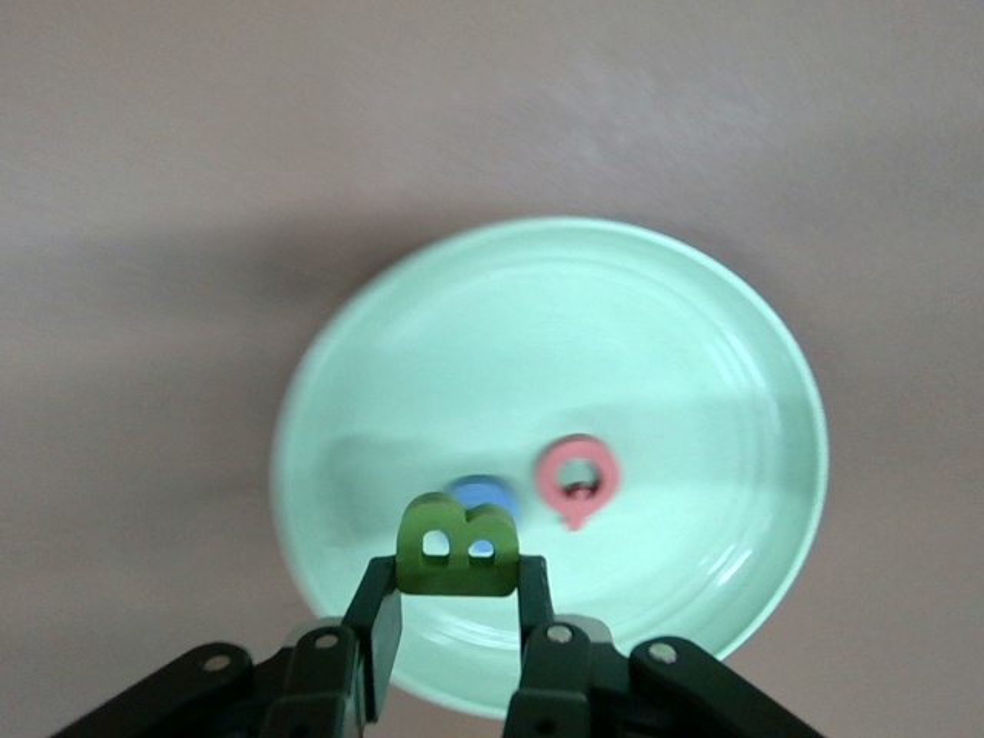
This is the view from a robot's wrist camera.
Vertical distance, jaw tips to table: 7.9 cm.
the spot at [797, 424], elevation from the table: 2.1 cm.
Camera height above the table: 22.1 cm.
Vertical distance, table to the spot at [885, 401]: 0.0 cm.
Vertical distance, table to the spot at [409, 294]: 1.5 cm.
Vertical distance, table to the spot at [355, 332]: 2.2 cm.
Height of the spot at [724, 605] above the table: 1.6 cm.
